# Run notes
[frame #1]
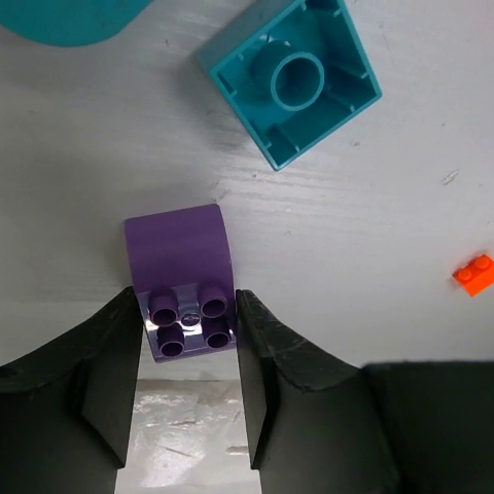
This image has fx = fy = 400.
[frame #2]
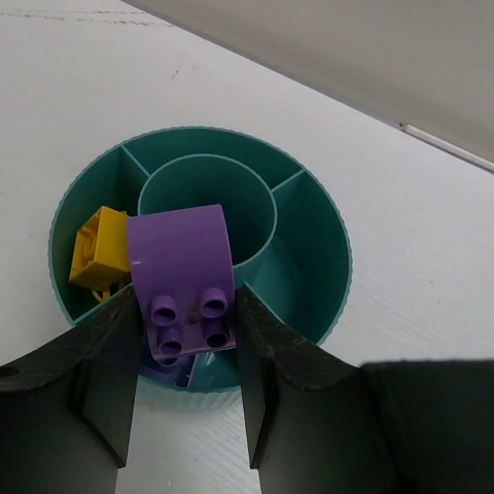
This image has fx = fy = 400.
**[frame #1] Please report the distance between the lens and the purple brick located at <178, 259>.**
127 mm.

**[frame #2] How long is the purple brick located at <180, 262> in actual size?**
52 mm.

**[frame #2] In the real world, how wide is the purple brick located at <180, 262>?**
33 mm.

